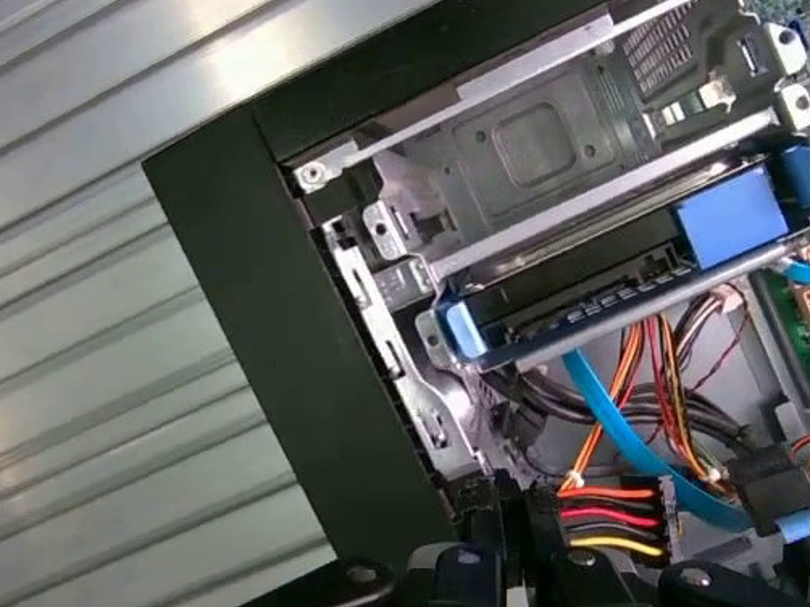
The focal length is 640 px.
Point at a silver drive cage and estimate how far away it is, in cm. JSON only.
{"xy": [539, 157], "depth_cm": 33.5}
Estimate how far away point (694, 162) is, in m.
0.186
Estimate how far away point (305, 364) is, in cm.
17.9
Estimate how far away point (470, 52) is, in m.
0.165
